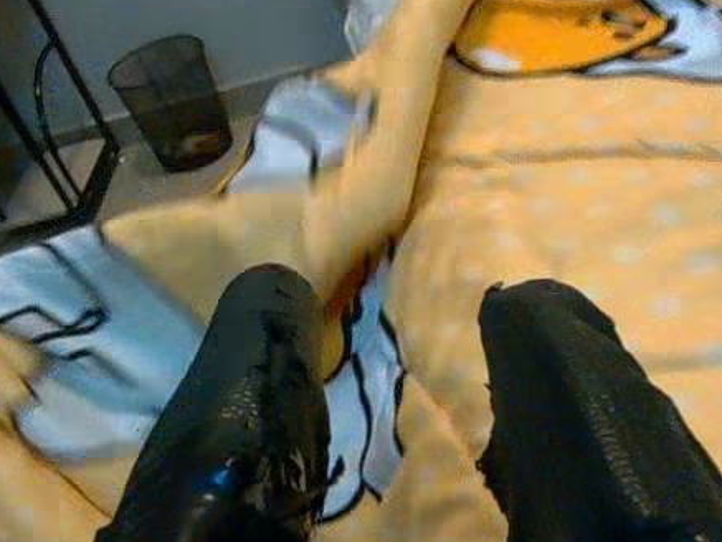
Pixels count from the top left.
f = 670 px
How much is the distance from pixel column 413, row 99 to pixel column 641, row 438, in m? 0.347 m
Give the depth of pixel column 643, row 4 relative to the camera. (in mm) 395 mm
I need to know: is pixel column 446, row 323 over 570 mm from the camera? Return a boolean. false
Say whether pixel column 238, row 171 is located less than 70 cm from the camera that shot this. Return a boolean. true
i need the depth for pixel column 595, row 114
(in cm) 33.4 cm
